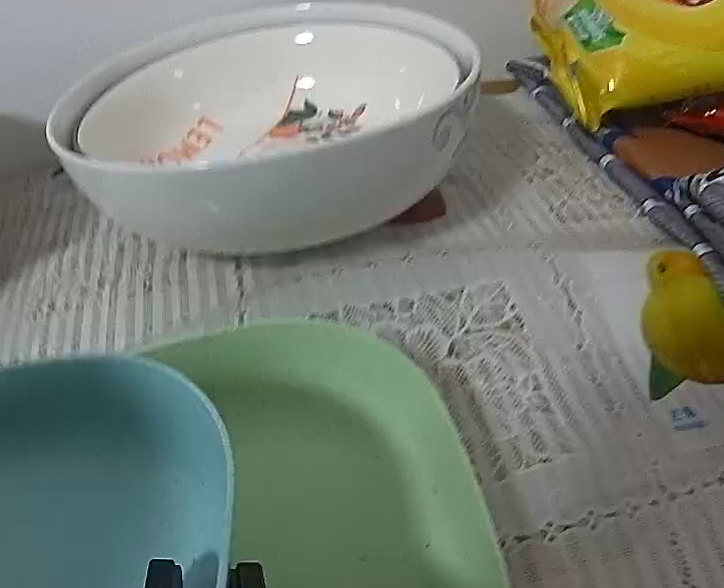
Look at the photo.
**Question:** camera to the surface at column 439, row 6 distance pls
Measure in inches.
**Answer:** I'd estimate 14.7 inches.

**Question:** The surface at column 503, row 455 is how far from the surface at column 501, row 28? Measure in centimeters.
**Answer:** About 31.1 centimeters.

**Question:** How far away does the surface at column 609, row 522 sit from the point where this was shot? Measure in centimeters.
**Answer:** It's roughly 16.8 centimeters from the lens.

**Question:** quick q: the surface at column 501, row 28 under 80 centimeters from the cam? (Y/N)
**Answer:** Y

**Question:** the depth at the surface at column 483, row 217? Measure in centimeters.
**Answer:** Depth: 28.0 centimeters.

